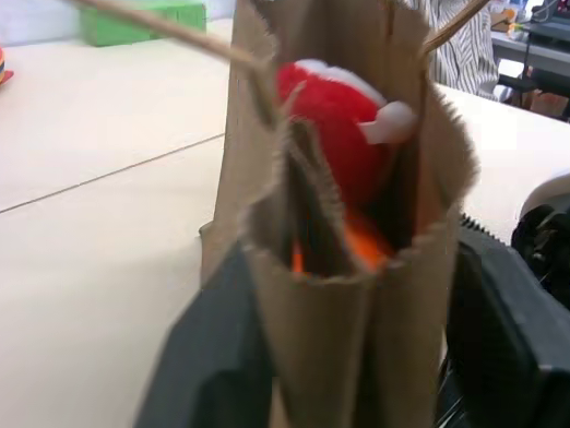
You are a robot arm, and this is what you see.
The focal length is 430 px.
In the actual world, pixel (485, 46) is how far from pixel (437, 376)? Round it. They're about 44 inches apart.
Tell me how far into the scene pixel (485, 46) sits, measured from the camera. Round it. I'd estimate 39 inches.
Tell me which of pixel (345, 413) and pixel (98, 166) sits nearer to the lens. The nearer one is pixel (345, 413).
What is the distance between the camera and pixel (495, 78)? Round it. It's about 40 inches away.
